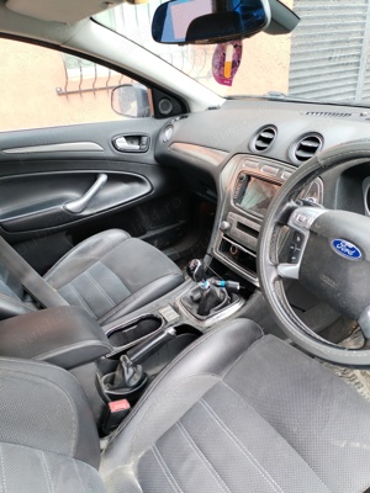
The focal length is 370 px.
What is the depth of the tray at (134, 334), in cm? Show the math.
Edges: (110, 343), (162, 320)
Real size ≈ 15.0 cm
Size in pixels = √((162 − 110)² + (343 − 320)²) = 57 px
Depth = focal length × real size ÷ size in pixels = 370 × 15.0 ÷ 57 = 97.4 cm
